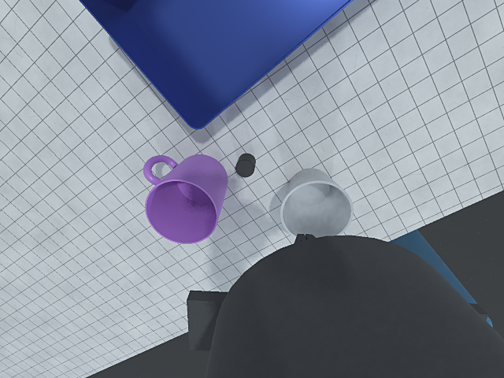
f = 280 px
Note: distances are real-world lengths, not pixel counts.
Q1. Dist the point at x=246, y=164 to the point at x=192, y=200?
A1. 116 millimeters.

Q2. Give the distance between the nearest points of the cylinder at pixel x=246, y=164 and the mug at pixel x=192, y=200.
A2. 21 millimeters.

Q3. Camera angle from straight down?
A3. 25 degrees.

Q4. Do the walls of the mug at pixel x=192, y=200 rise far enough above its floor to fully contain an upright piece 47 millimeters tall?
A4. Yes.

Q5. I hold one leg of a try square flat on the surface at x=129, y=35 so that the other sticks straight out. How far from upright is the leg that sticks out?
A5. 90 degrees.

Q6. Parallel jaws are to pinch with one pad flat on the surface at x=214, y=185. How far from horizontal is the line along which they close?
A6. 2 degrees.

